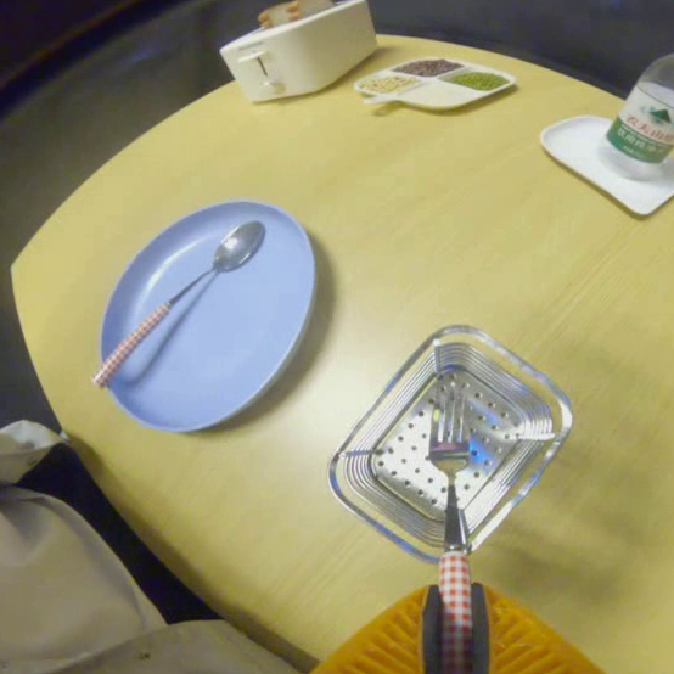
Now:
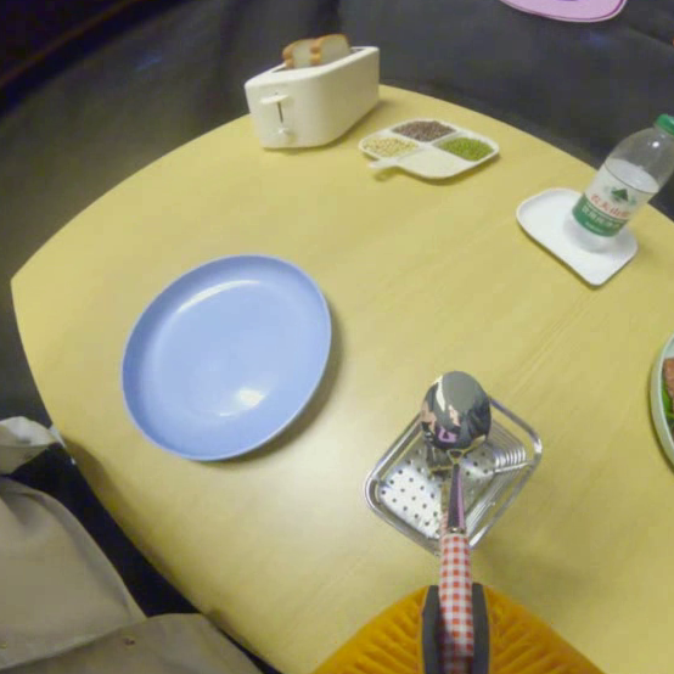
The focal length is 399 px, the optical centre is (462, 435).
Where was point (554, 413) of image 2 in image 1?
[593, 364]
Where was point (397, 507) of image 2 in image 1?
[397, 482]
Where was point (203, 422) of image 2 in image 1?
[184, 391]
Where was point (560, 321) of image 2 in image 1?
[600, 254]
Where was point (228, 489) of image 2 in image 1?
[214, 460]
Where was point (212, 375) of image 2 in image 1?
[194, 336]
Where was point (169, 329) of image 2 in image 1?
[149, 291]
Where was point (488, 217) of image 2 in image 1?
[507, 144]
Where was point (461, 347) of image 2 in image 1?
[480, 283]
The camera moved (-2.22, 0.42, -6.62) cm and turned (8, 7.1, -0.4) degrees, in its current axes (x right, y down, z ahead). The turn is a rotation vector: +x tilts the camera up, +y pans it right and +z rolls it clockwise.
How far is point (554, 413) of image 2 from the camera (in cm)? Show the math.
Same point in image 1: (593, 364)
Lens distortion: too large to triangulate
Depth ≈ 36.9 cm
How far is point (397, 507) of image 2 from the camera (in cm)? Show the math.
Same point in image 1: (397, 482)
Lens distortion: too large to triangulate
Depth ≈ 32.1 cm
